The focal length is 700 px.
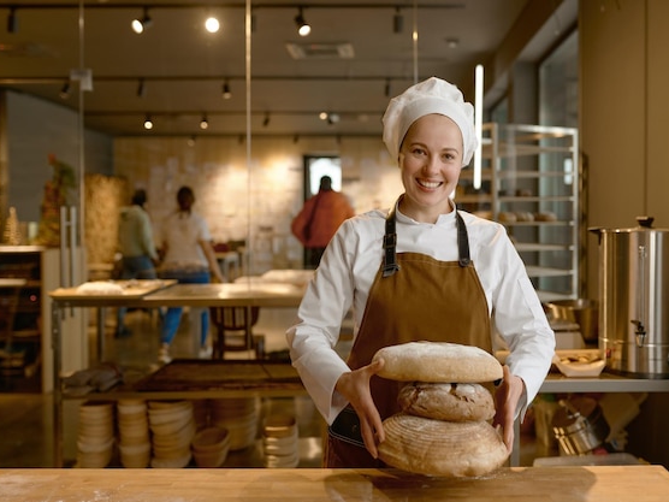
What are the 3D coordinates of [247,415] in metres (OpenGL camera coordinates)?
(-0.51, -0.97, -4.08)

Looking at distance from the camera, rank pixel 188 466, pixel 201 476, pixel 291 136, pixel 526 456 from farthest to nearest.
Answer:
1. pixel 291 136
2. pixel 188 466
3. pixel 526 456
4. pixel 201 476

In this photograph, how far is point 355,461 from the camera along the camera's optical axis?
161cm

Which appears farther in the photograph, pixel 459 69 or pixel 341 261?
pixel 459 69

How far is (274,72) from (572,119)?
6.11 feet

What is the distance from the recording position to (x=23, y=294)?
18.4 ft

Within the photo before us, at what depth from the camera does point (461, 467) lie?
1085 mm

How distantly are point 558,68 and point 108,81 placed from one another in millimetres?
2904

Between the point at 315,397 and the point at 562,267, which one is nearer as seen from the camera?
the point at 315,397

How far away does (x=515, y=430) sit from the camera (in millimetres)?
2153

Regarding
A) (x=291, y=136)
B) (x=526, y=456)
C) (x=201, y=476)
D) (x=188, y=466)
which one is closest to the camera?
(x=201, y=476)

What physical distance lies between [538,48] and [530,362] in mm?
3515

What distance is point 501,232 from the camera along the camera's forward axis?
5.27ft

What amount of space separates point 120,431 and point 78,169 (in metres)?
1.78

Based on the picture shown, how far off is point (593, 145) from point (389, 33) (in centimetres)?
171

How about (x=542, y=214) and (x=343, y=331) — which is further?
(x=343, y=331)

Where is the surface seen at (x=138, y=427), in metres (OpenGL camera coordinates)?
(-1.03, -0.94, -3.67)

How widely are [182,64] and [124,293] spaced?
1.73 metres

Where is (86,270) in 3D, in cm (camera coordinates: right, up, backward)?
(-164, -13, -457)

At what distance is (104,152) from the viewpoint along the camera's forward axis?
14.5ft

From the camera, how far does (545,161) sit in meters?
4.23

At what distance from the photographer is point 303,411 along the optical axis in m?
4.99

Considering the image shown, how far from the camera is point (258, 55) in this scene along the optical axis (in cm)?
445
